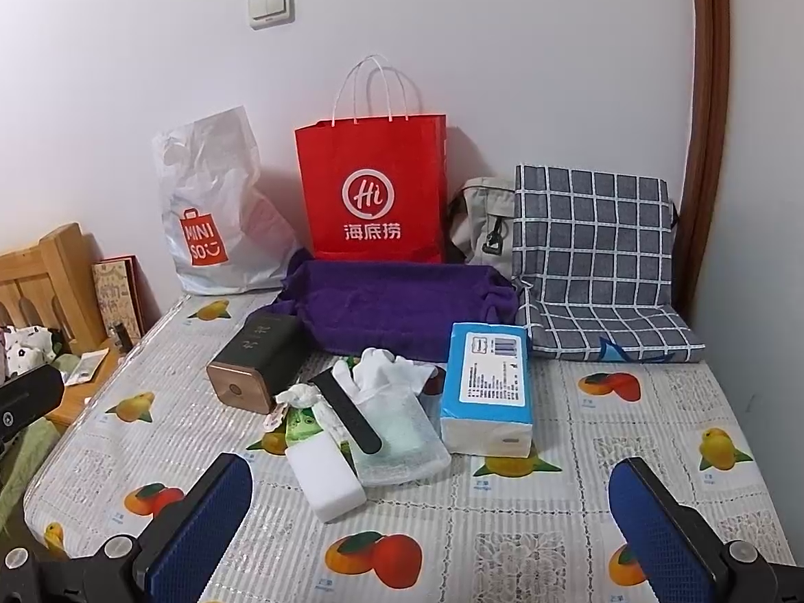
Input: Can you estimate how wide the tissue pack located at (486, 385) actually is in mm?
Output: My estimate is 89 millimetres.
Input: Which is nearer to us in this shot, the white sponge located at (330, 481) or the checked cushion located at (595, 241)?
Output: The white sponge, I think.
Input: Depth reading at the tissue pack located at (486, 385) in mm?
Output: Somewhere near 423 millimetres.
